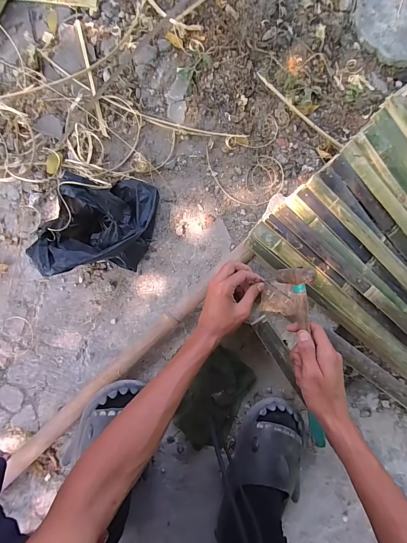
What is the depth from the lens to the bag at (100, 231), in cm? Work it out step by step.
Edges: (26, 249), (147, 249)
Real size across the line of sight ≈ 21.9 cm
Size in the image = 147 - 26 = 121 px
Focal length ≈ 300 px
Distance from the camera = focal length * real size / size in the image = 300 * 21.9 / 121 = 54.3 cm
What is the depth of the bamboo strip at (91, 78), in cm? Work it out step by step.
Edges: (75, 20), (105, 136)
Real size across the line of sight ≈ 23.3 cm
Size in the image = sqrt((105 - 75)^2 + (136 - 20)^2) = 120 px
Distance from the camera = focal length * real size / size in the image = 300 * 23.3 / 120 = 58.2 cm
